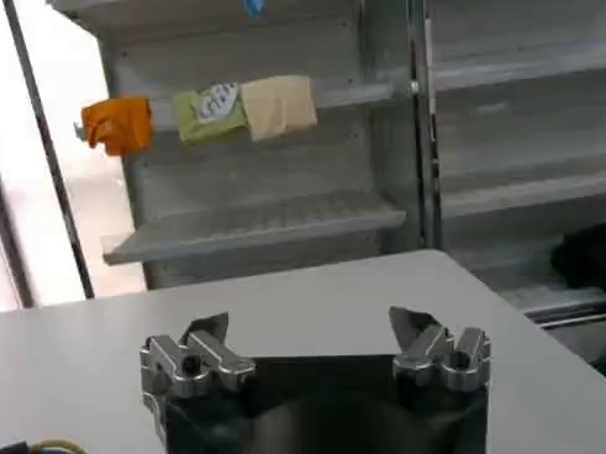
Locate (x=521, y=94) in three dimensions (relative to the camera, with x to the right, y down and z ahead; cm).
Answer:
(80.2, -48.6, 150.0)

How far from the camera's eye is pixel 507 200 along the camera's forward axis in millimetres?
1238

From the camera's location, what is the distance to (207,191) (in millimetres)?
1546

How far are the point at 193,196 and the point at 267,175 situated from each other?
0.291 meters

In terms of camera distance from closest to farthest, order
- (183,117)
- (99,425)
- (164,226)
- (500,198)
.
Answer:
1. (99,425)
2. (183,117)
3. (500,198)
4. (164,226)

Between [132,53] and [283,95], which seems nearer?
[283,95]

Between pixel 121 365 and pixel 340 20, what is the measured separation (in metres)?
1.377

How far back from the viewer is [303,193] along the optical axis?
1.567 metres

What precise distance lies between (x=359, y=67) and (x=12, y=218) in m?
1.615

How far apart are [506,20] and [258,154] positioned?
1017 millimetres

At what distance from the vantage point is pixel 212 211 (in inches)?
61.01

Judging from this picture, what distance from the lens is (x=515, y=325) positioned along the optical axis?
1.390ft

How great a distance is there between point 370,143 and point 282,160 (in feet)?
1.100

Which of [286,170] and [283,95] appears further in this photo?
[286,170]

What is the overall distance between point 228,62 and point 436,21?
75.3 cm

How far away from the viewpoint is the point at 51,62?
64.52 inches

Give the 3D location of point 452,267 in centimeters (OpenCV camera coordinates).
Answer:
(22.0, 5.9, 60.2)

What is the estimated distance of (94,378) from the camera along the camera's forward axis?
439 mm

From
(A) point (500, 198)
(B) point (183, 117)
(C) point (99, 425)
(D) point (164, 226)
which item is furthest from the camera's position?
(D) point (164, 226)

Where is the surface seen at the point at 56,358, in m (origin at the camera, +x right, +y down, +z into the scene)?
(-0.304, 0.161, 0.495)

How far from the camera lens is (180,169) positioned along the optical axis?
4.995 feet

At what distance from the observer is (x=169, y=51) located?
1.459 m

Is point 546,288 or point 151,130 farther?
point 546,288
